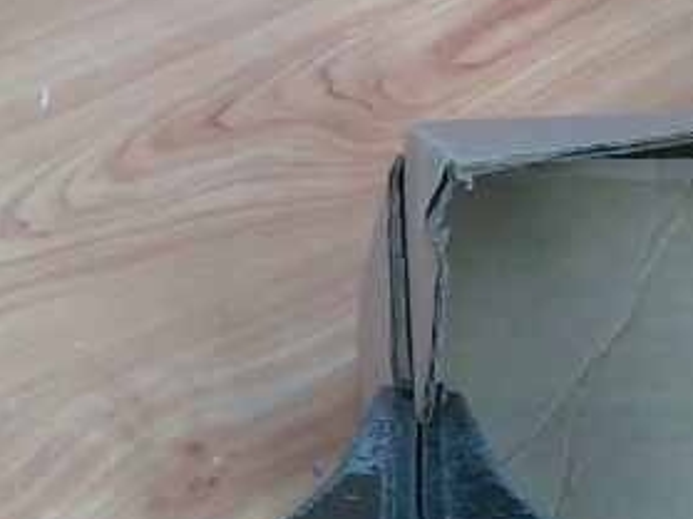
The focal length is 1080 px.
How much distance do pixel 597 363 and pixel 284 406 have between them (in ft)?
0.638

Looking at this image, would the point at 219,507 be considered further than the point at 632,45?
No

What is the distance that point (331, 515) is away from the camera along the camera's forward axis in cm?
9.8

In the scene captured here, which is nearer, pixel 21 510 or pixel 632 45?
pixel 21 510

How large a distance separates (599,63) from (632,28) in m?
0.020

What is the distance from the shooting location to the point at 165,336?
1.117ft

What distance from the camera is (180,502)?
0.324m

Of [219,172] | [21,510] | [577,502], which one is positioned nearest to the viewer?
[577,502]

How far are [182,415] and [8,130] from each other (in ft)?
0.368

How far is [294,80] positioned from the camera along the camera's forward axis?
37.1 centimetres

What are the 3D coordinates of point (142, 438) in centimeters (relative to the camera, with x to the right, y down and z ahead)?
(-6.1, 5.4, 33.0)

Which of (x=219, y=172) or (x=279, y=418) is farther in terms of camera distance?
(x=219, y=172)

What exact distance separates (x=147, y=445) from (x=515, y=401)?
0.662 ft

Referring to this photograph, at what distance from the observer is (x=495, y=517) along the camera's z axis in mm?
96

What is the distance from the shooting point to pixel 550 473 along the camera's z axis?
146mm

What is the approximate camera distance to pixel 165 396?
13.17 inches

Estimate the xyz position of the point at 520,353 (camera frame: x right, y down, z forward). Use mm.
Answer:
(25, 13, 151)

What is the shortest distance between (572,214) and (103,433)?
8.36 inches

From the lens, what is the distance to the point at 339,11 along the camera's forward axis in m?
0.381

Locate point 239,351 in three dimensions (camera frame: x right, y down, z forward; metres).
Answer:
(-0.033, 0.029, 0.339)

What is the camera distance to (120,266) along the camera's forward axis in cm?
34.8

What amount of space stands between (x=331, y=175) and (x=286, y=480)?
4.01 inches

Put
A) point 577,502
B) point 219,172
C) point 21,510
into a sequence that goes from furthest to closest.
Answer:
1. point 219,172
2. point 21,510
3. point 577,502
